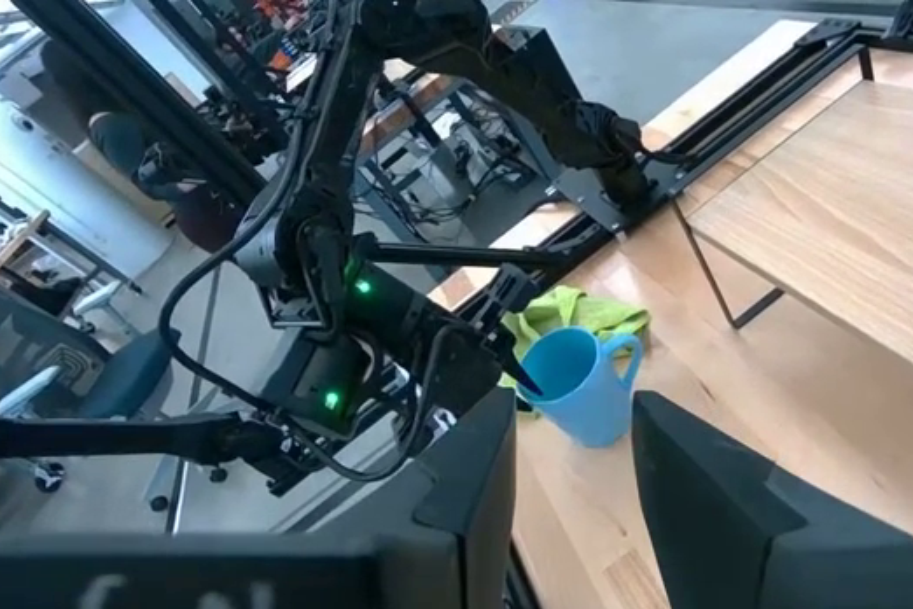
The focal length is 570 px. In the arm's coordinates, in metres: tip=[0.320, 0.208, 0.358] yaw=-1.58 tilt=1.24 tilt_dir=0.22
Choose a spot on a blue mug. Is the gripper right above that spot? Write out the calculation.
Blue mug: pixel (583, 401)
Spot straight below the gripper: below the picture
Offset right in the picture ~ -0.145 m
Offset up in the picture ~ 0.248 m
Picture right, in the arm's axes = (cos(yaw), sin(yaw)) = (cos(-1.58), sin(-1.58)) = (-0.009, -1.000)
Picture up, in the arm's axes = (-sin(yaw), cos(yaw)) = (1.000, -0.009)
Move = offset right * picture right + offset up * picture up = -0.145 * (-0.009, -1.000) + 0.248 * (1.000, -0.009) = (0.249, 0.143) m
New position = tip + move = (0.320, 0.208) + (0.249, 0.143) = (0.569, 0.351) m
Length of the move = sqrt(0.249**2 + 0.143**2) = 0.287 m
Lined up (within 0.02 m)? 0.287 >= 0.02, so no
